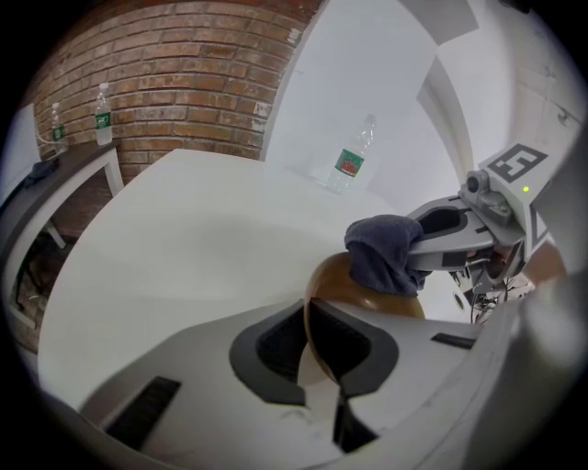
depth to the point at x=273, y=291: 0.13 m
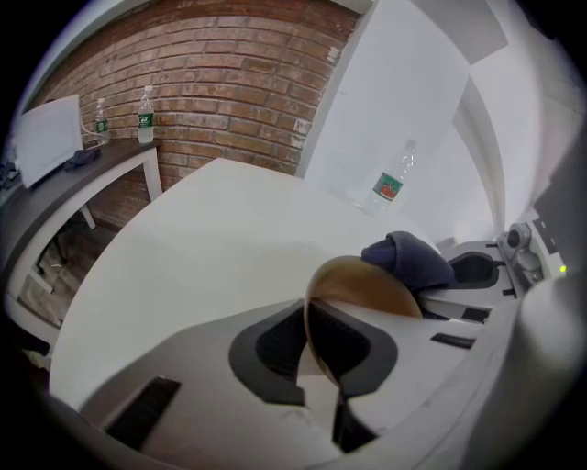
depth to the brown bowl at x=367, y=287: 0.13 m
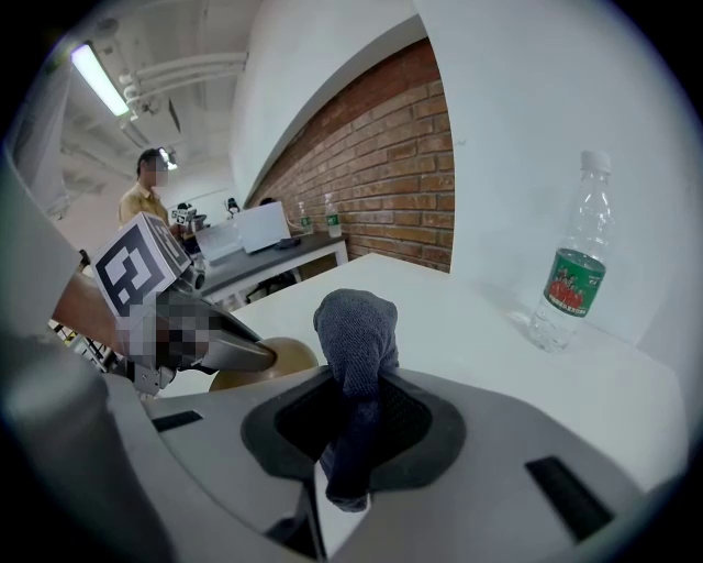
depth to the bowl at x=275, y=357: 0.17 m
